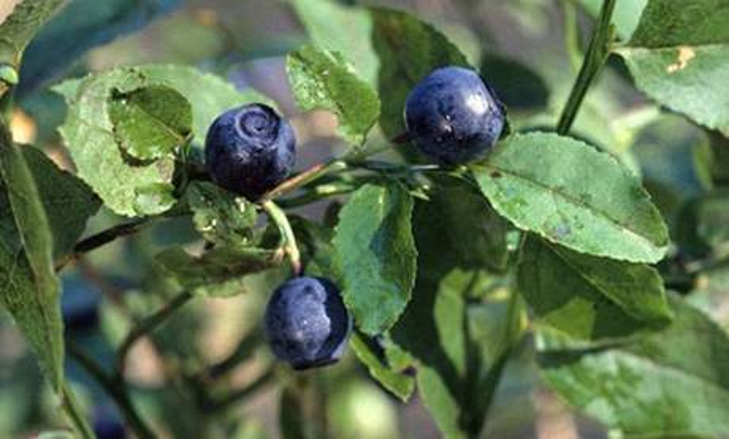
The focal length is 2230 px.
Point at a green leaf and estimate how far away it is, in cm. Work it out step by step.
Position in the image: (106, 148)
Edges: (78, 175), (211, 75)
Apparent size = √((211 - 78)² + (175 - 75)²) = 166 px
Physical size ≈ 1.4 cm
Depth = focal length · physical size / apparent size = 2230 · 1.4 / 166 = 18.8 cm
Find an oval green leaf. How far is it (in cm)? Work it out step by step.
Position in the image: (572, 197)
Edges: (488, 157), (667, 241)
Apparent size = √((667 - 488)² + (241 - 157)²) = 198 px
Physical size ≈ 1.6 cm
Depth = focal length · physical size / apparent size = 2230 · 1.6 / 198 = 18.0 cm
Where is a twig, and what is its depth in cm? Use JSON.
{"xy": [103, 240], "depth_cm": 18.9}
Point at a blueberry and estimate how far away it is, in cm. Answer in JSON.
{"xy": [454, 116], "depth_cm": 18.2}
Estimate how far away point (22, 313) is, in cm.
17.4
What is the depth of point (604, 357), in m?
0.224
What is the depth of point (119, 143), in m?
0.183
